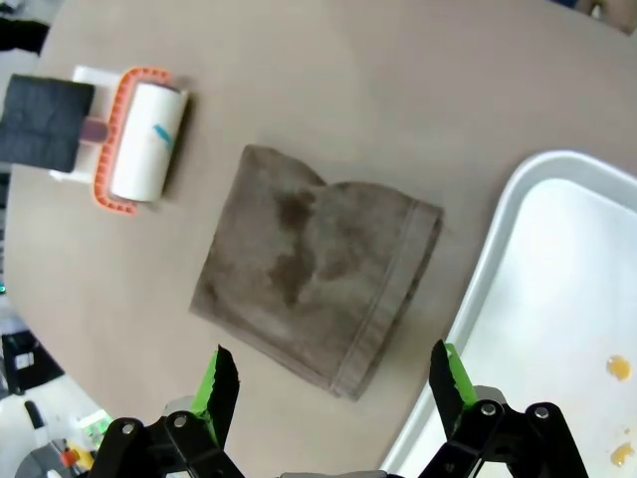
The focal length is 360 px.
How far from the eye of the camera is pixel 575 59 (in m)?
0.196

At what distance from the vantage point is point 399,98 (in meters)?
0.251

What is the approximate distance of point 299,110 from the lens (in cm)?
28.2

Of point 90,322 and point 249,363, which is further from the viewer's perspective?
point 90,322

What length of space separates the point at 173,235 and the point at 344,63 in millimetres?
224

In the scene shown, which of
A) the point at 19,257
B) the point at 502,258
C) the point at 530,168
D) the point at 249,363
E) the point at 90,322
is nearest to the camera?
the point at 530,168

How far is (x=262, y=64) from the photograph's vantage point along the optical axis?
29.2 centimetres

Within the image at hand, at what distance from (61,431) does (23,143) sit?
1.900 ft

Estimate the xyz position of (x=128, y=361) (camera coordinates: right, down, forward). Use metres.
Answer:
(-0.228, 0.139, 0.382)

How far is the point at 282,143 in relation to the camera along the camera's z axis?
0.289 meters

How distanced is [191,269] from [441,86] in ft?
0.881

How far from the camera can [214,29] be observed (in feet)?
1.023

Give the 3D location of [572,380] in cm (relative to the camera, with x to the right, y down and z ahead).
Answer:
(18.7, 9.9, 20.8)

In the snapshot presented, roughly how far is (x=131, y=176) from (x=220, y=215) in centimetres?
8.9

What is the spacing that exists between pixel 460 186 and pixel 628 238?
0.443ft

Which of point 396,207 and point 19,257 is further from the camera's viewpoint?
point 19,257

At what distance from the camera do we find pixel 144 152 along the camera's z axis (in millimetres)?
287

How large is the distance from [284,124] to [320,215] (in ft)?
0.282

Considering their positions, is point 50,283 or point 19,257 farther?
point 19,257

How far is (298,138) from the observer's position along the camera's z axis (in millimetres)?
283

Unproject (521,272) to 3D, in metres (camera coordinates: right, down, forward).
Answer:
(0.139, 0.018, 0.223)

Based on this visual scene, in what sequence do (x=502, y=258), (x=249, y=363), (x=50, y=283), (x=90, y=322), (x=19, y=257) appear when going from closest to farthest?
(x=502, y=258)
(x=249, y=363)
(x=90, y=322)
(x=50, y=283)
(x=19, y=257)

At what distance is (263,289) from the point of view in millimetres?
290
